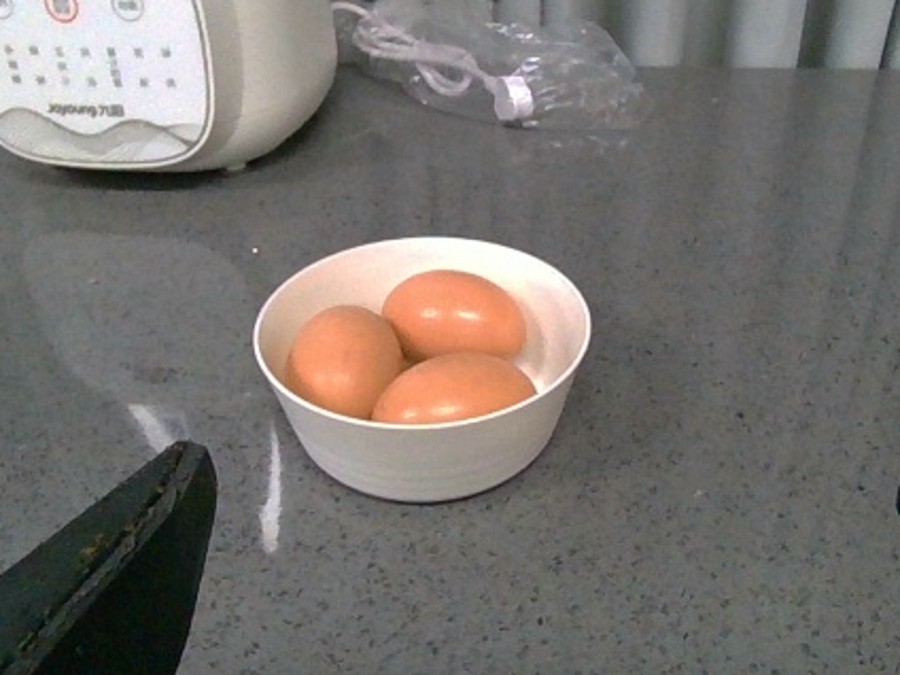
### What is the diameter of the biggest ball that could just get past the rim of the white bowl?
11.0 centimetres.

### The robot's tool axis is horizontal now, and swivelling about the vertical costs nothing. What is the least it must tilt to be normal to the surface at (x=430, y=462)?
15°.

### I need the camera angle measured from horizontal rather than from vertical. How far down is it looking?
34°.

